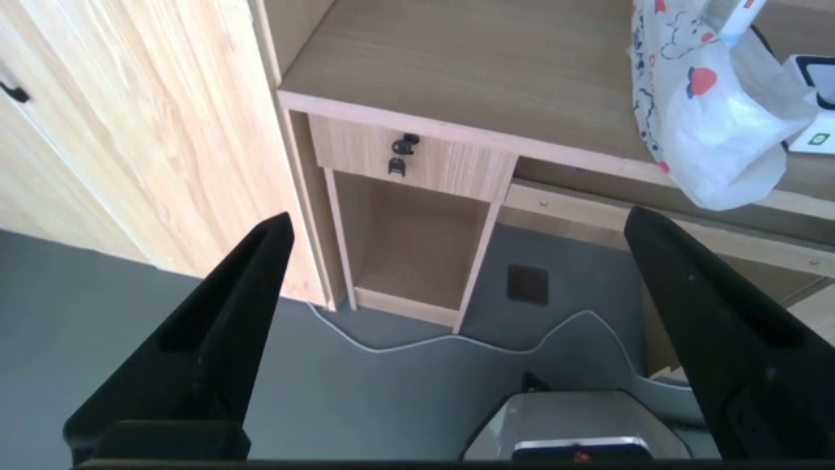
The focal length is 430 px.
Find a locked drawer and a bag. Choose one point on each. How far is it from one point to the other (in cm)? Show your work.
Locked drawer: at (393, 156), depth ≈ 58.2 cm
Bag: at (720, 106), depth ≈ 39.1 cm
Gap in the image plane ≈ 31.1 cm
Depth gap = 58.2 − 39.1 = 19.1 cm
Distance = √(gap in the image plane² + depth gap²) = √(31.1² + 19.1²) = 36.5 cm
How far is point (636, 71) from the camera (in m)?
0.52
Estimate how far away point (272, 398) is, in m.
0.98
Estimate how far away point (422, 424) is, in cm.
96.9
